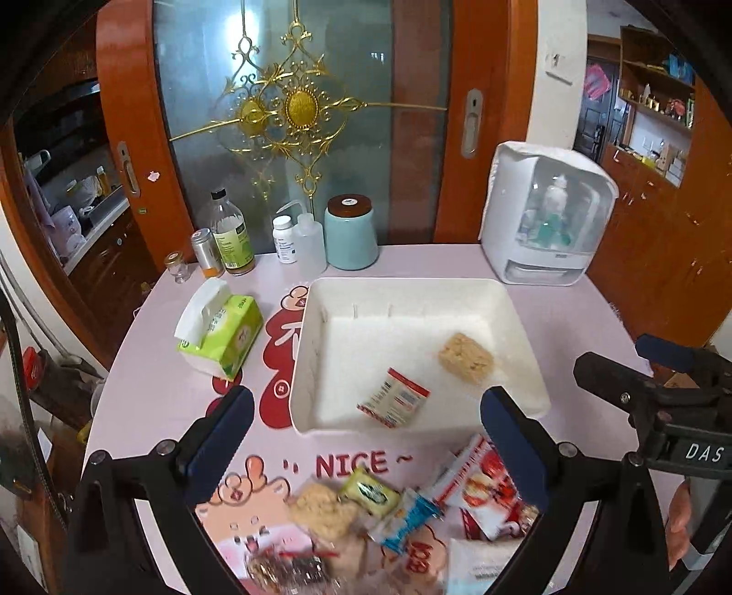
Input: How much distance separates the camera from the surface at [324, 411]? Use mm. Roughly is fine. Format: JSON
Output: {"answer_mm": 373}
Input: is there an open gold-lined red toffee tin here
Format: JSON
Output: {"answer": false}
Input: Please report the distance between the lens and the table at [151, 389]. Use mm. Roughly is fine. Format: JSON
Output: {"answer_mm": 382}
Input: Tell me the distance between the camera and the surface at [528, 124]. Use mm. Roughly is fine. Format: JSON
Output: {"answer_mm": 438}
